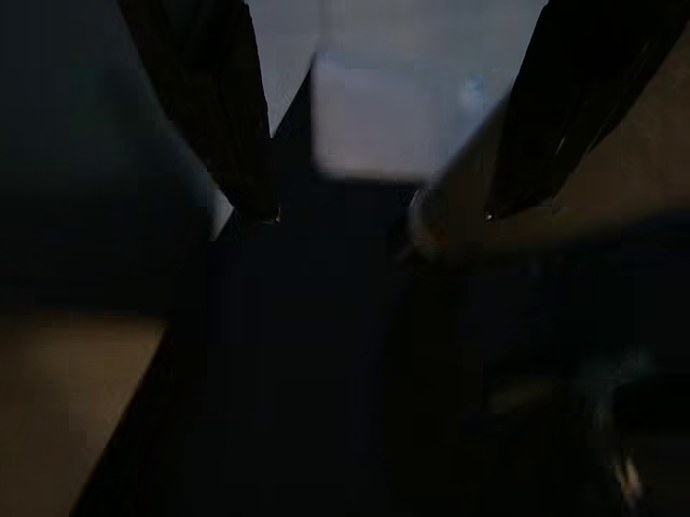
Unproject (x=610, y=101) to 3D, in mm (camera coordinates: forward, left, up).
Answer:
(69, -43, 27)

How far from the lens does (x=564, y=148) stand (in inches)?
3.11

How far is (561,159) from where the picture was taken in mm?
82

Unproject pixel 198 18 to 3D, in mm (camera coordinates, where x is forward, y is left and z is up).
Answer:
(62, 21, 36)

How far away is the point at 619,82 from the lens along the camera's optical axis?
0.219ft

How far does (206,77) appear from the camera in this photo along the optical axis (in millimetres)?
67

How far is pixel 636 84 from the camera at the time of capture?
67mm

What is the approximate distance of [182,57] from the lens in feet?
0.210

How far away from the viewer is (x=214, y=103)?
0.227 ft

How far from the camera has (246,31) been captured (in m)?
0.068

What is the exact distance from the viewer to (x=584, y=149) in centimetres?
8.0
